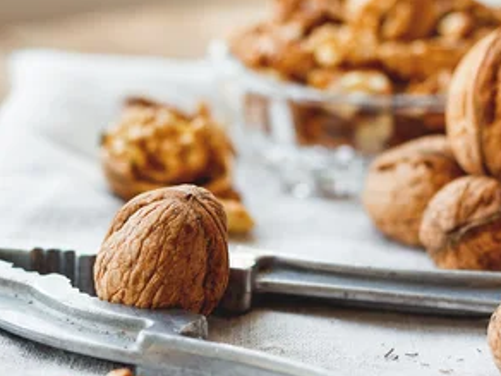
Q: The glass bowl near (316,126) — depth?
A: 56.2 centimetres
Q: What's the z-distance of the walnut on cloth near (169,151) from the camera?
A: 53.5 centimetres
